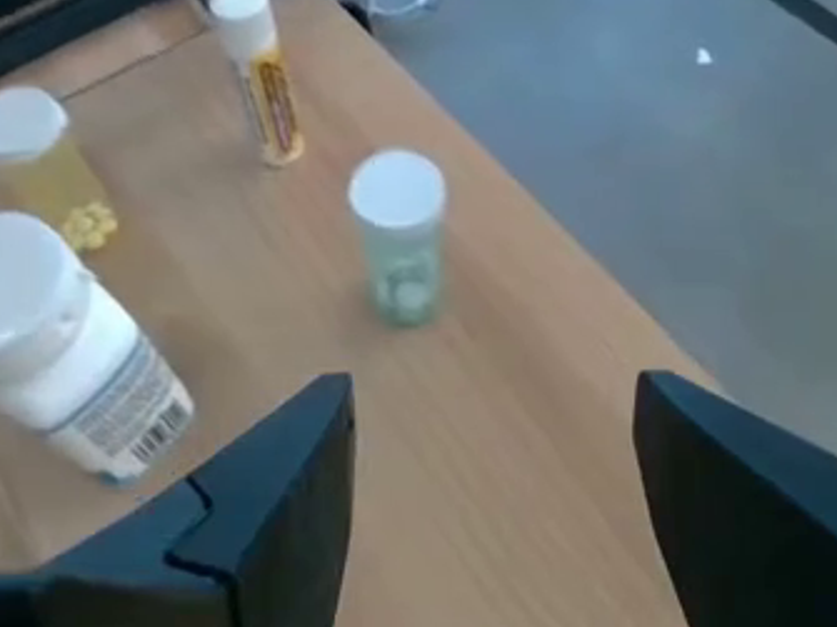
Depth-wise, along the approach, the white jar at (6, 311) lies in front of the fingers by seventy millimetres.
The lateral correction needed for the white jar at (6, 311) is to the left.
